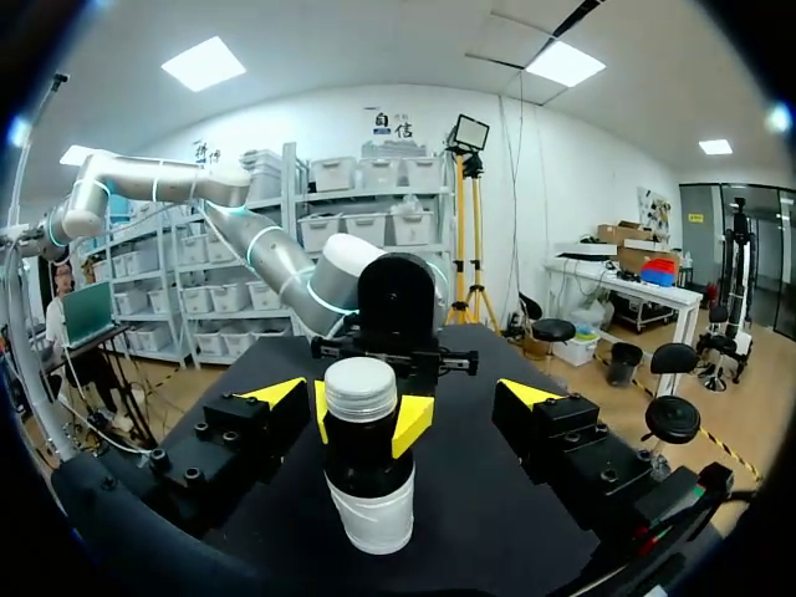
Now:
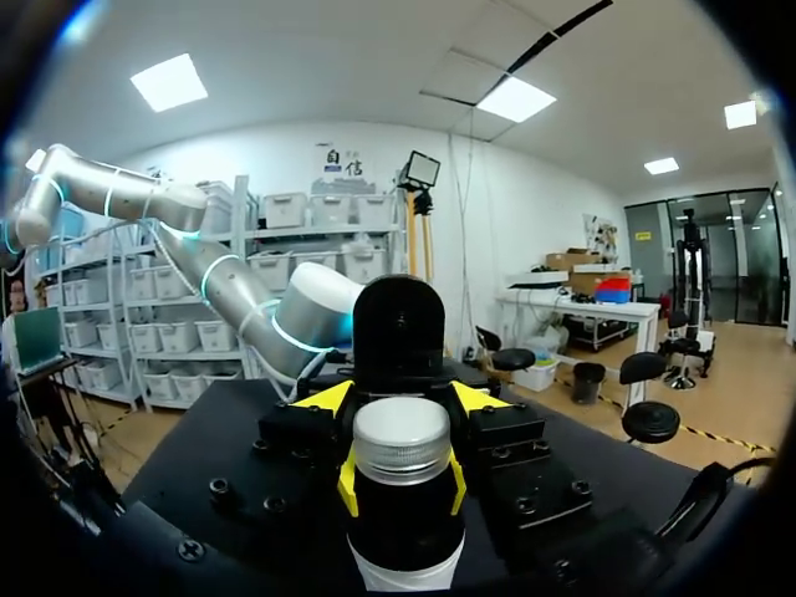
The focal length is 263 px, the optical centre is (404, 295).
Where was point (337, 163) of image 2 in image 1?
[386, 126]
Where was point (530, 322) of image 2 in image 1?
[576, 294]
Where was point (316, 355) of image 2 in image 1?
[342, 316]
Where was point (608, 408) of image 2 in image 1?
[640, 395]
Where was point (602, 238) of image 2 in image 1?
[655, 214]
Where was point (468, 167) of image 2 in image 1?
[519, 130]
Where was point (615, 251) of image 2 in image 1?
[667, 230]
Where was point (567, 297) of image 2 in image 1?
[613, 273]
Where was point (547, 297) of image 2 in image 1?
[593, 270]
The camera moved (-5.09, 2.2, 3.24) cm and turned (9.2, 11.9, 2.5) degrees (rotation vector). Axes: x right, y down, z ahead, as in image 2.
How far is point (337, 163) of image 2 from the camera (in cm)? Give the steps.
Same point in image 1: (386, 126)
Lens distortion: too large to triangulate
Estimated depth ~ 207.9 cm
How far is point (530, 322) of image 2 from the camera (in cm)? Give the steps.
Same point in image 1: (576, 294)
Lens distortion: too large to triangulate
Estimated depth ~ 258.0 cm
